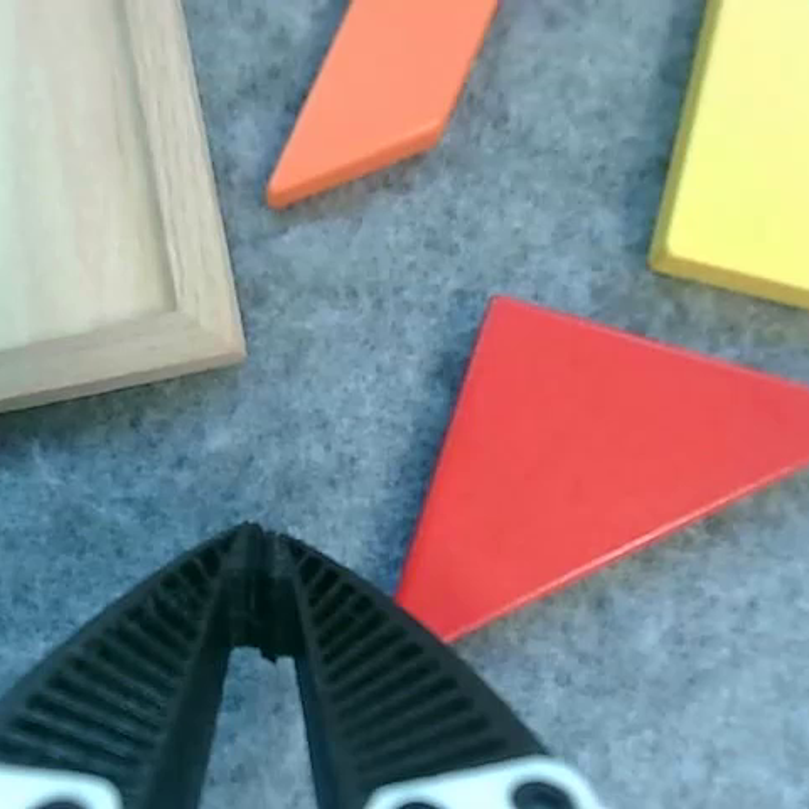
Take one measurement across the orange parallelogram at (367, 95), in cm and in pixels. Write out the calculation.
True span ≈ 2.6 cm
Edges: (318, 73), (442, 130)
Span in pixels = sqrt((442 - 318)^2 + (130 - 73)^2) = 136 px
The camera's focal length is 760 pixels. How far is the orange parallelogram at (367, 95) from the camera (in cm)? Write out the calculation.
Distance from the camera = focal length * true span / span in pixels = 760 * 2.6 / 136 = 14.5 cm
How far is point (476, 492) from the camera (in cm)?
12.7
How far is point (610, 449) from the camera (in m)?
0.13
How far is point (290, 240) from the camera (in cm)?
14.6
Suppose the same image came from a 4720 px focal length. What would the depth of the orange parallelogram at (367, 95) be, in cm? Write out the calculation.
Distance from the camera = focal length * true span / span in pixels = 4720 * 2.6 / 136 = 90.2 cm
